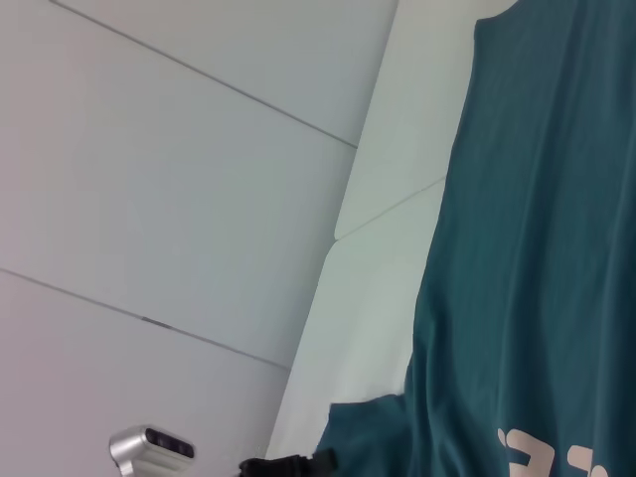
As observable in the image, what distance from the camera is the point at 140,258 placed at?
0.933 m

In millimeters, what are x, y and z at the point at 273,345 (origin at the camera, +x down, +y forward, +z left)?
(172, 1000, 83)

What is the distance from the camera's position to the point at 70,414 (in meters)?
0.887

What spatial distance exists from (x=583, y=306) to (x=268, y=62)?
767 mm

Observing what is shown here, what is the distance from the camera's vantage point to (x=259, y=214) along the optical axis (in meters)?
1.003

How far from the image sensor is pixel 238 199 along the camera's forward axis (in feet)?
3.251

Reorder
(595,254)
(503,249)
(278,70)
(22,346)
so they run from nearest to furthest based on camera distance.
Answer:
(595,254) → (503,249) → (22,346) → (278,70)

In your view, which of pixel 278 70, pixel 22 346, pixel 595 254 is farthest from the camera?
pixel 278 70

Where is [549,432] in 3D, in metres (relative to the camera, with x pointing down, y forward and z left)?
(0.118, 0.377, -0.140)

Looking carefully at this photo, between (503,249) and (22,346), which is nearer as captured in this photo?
(503,249)

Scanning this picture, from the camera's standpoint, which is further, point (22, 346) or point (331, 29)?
point (331, 29)

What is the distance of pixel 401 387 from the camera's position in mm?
584

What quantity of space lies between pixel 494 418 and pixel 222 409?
621 mm

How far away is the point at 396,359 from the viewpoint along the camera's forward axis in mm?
618

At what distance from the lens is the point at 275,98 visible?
3.355 ft

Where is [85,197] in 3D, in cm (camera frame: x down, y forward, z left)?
(-6.7, 91.0, 35.7)

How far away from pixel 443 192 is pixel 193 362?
52.6 cm

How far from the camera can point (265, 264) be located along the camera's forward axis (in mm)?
1002

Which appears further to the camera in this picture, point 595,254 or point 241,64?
point 241,64

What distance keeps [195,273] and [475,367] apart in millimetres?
586

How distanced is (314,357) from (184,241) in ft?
0.933

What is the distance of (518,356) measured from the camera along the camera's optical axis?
42.8 cm

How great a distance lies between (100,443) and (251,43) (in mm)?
675
